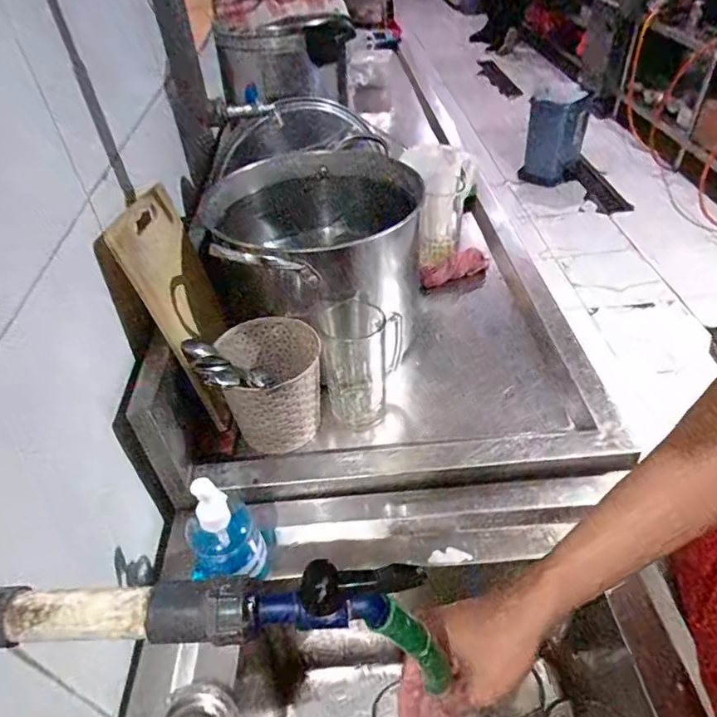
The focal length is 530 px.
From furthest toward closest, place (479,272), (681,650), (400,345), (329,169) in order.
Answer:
(479,272) → (329,169) → (400,345) → (681,650)

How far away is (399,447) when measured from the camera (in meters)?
0.718

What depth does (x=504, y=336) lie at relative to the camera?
915 mm

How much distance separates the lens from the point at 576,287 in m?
2.585

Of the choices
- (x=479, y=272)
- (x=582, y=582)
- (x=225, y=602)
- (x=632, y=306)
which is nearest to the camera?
(x=225, y=602)

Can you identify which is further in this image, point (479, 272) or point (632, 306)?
point (632, 306)

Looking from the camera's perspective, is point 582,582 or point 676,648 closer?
point 582,582

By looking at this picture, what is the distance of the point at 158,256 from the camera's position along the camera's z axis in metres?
0.677

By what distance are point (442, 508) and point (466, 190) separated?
0.661 meters

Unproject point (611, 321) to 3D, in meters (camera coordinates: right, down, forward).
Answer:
(1.161, -0.167, 2.432)

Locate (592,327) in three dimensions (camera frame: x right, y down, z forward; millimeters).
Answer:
(1075, -141, 2434)

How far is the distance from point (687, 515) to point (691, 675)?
23.6 centimetres

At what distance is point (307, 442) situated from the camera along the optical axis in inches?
28.74

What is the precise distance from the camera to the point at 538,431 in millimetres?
725

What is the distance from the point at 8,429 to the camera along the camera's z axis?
66.1cm

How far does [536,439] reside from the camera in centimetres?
71.0

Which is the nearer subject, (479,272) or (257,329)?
(257,329)

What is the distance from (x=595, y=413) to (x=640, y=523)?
372 millimetres

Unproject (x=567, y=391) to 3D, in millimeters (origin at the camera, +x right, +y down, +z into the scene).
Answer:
(309, 49, 786)

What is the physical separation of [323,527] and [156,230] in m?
0.433

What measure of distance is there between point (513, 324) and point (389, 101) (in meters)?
1.628

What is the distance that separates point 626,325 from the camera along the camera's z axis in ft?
7.898

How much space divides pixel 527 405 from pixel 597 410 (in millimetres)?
93
